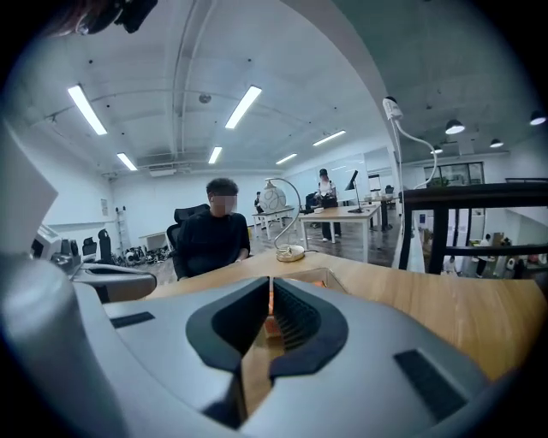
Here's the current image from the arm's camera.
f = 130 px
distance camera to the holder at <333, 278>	0.28 m
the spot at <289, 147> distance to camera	5.60 m
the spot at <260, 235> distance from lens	4.35 m
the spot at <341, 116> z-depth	3.52 m
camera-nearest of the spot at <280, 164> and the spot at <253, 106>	the spot at <253, 106>
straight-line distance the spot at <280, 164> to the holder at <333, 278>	6.49 m
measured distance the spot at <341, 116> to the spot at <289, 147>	2.62 m
